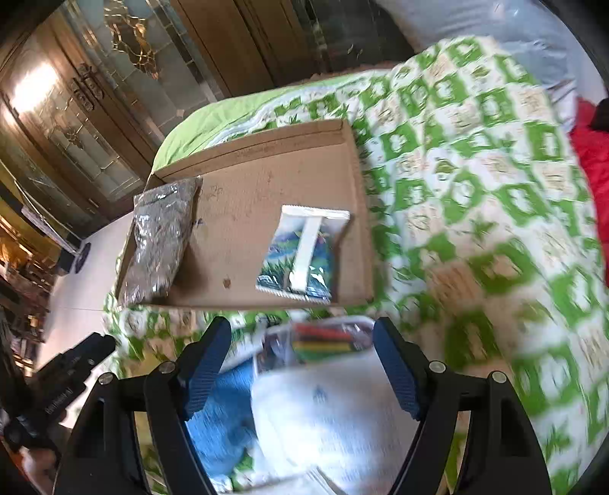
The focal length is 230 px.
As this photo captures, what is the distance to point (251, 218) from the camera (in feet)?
0.818

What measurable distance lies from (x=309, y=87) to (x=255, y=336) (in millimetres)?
322

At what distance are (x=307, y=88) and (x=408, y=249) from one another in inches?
10.22

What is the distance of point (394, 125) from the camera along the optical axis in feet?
0.718

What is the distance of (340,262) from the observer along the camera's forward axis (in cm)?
20.8

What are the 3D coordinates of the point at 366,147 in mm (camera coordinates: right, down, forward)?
(75, -130, 247)

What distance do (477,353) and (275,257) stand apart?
0.181m

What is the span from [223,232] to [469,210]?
242 millimetres

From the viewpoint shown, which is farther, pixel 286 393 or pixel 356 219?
pixel 356 219

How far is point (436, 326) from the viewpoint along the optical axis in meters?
0.142

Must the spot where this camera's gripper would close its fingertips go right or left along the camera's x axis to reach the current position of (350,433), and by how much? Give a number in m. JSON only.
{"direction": "right", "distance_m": 0.024}

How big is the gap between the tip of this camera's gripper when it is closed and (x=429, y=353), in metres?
0.087

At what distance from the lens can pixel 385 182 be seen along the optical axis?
234 millimetres

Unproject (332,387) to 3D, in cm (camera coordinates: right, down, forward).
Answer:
(1.6, 7.1, 11.5)

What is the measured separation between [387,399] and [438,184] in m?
0.174

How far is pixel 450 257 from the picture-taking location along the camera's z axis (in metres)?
0.143

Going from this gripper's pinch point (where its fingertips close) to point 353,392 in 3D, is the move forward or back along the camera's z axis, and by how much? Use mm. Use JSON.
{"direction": "back", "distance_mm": 21}

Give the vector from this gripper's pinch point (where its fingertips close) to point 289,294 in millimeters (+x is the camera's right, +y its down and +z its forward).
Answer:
(-13, -5, 71)

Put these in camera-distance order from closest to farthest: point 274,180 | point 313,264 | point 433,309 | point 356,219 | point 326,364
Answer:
point 326,364 < point 433,309 < point 313,264 < point 356,219 < point 274,180

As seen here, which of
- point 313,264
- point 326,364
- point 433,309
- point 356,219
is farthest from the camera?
point 356,219

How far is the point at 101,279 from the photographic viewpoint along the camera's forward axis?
114.3cm

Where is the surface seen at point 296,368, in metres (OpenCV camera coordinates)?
(-0.004, 0.067, 0.132)

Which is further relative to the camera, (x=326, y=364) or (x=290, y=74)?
(x=290, y=74)

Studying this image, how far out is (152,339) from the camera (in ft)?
0.728

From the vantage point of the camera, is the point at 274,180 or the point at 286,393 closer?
the point at 286,393

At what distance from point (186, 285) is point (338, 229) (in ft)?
0.582

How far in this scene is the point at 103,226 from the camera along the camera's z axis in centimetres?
148.5
